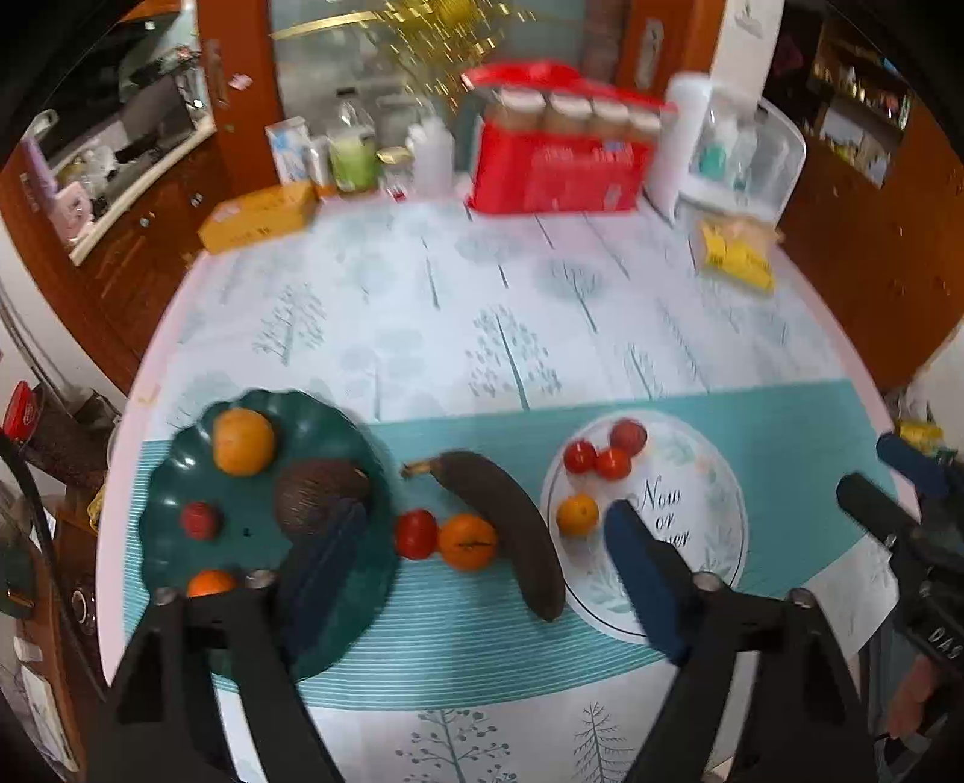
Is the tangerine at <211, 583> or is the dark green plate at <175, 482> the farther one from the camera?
the dark green plate
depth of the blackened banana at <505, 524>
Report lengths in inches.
9.3 inches
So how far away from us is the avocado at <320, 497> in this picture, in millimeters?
211 millimeters
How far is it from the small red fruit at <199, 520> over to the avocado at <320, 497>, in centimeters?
12.0 centimeters
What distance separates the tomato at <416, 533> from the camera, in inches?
9.1 inches
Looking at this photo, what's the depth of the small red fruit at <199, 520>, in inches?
8.5 inches
